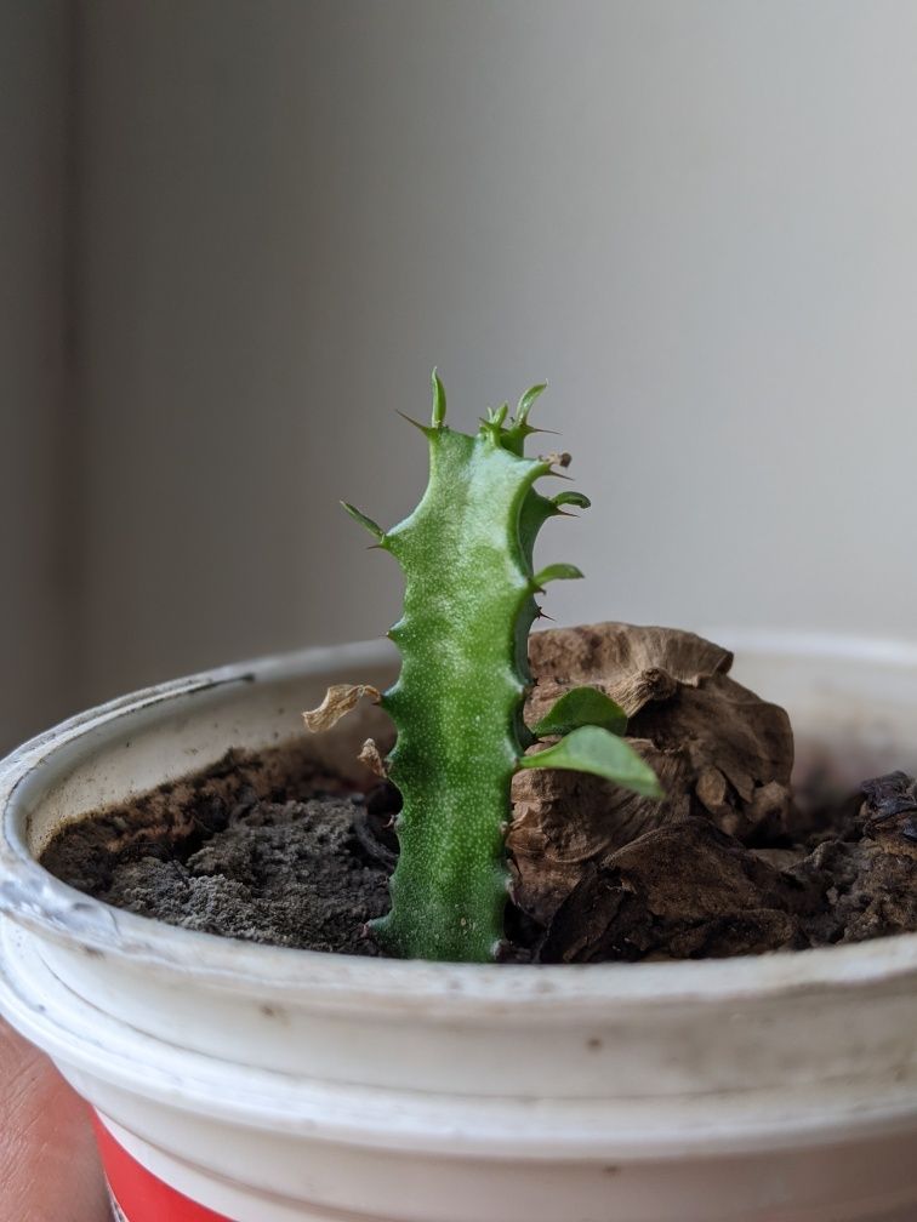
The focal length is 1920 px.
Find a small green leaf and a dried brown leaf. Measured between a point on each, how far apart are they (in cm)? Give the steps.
Small green leaf: at (599, 760), depth ≈ 18.1 cm
Dried brown leaf: at (337, 704), depth ≈ 22.0 cm
Difference across the image ≈ 2.7 cm
Depth difference = 22.0 - 18.1 = 3.9 cm
Total distance = sqrt(difference across the image^2 + depth difference^2) = sqrt(2.7^2 + 3.9^2) = 4.7 cm
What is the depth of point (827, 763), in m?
0.309
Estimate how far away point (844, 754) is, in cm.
30.8
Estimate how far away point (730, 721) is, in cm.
25.9
